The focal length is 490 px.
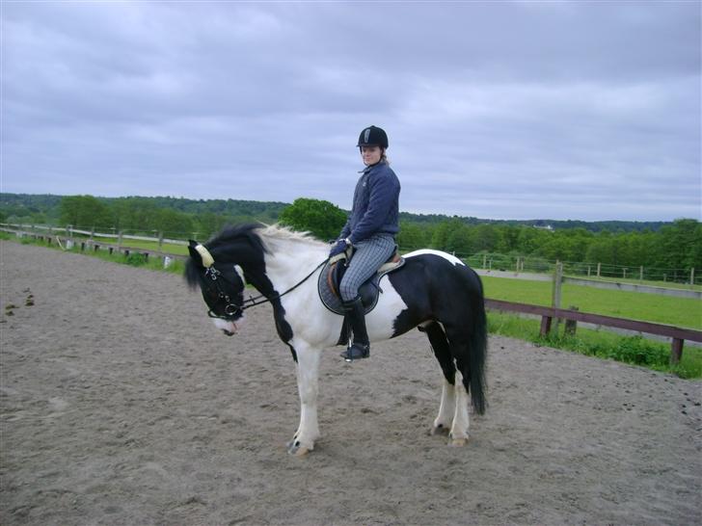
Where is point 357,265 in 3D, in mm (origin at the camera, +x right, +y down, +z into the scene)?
(55, 21, 4371)

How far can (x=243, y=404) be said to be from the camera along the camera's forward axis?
5.54 metres

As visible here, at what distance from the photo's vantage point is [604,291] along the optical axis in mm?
22906

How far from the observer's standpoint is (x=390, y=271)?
4656 mm

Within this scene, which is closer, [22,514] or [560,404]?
[22,514]

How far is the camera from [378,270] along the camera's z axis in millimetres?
4570

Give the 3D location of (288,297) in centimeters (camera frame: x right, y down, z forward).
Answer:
(-57, 31, 453)

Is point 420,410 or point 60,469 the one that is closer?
point 60,469

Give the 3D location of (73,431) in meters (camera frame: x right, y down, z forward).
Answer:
(-2.59, 1.57, 4.62)

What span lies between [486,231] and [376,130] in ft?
118

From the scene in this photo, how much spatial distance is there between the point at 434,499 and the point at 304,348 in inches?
64.4

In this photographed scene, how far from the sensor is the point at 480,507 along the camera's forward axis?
356 centimetres

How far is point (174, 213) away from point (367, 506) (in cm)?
5056

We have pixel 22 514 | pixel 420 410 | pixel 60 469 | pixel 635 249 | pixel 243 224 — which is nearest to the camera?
pixel 22 514

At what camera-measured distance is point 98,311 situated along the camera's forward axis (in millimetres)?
10086

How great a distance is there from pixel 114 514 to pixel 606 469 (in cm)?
390

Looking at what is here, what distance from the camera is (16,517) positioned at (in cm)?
326

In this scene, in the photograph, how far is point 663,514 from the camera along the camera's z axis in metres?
3.55

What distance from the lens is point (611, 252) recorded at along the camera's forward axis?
38656mm

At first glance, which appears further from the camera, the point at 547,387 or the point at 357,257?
the point at 547,387

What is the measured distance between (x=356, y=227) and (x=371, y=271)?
1.41ft

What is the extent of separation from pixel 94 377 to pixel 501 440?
4880 millimetres

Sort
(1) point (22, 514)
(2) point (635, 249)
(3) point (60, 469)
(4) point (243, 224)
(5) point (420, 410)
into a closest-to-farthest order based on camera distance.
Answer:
(1) point (22, 514) → (3) point (60, 469) → (4) point (243, 224) → (5) point (420, 410) → (2) point (635, 249)
